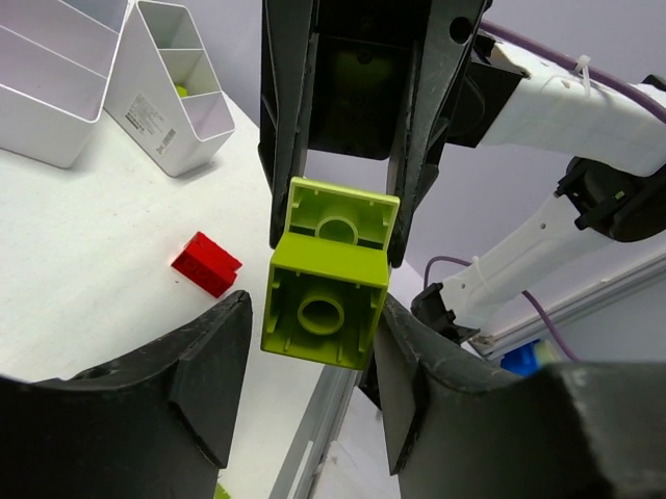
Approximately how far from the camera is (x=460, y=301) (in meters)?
0.517

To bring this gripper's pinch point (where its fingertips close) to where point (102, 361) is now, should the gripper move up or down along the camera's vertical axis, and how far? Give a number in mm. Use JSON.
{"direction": "down", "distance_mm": 73}

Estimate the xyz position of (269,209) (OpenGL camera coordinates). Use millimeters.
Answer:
(-87, 68, -635)

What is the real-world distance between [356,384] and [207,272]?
243mm

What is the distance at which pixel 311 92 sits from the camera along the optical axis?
140 millimetres

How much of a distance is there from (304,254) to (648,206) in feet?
1.275

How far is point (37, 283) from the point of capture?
0.336 m

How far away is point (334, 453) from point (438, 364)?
416 millimetres

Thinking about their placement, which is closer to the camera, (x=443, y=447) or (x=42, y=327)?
(x=443, y=447)

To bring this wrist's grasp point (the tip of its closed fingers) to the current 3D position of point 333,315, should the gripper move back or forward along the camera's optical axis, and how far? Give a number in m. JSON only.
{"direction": "back", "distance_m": 0.025}

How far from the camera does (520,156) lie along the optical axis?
2.353 feet

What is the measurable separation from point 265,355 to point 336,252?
37.3cm

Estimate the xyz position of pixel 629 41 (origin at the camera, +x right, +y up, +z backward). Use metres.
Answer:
(0.450, 0.315, -0.599)

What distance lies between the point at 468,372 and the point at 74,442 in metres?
0.063

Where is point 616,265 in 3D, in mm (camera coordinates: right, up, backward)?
(541, -23, -750)

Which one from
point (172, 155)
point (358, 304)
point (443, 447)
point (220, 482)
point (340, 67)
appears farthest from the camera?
point (172, 155)

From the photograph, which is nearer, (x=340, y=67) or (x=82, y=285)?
(x=340, y=67)

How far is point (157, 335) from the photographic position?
1.270 ft

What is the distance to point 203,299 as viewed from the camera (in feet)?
1.470

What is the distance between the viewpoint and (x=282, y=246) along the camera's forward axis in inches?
4.68

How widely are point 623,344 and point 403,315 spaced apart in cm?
87.0

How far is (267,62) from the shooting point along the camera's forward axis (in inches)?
5.87

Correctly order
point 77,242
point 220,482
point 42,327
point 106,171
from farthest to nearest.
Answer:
point 106,171 > point 77,242 > point 220,482 > point 42,327

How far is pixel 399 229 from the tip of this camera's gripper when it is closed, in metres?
0.043

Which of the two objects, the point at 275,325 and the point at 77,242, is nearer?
the point at 275,325

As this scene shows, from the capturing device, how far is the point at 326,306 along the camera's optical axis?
0.415 feet

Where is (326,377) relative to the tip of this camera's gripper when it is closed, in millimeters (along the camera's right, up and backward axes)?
(7, -140, -364)
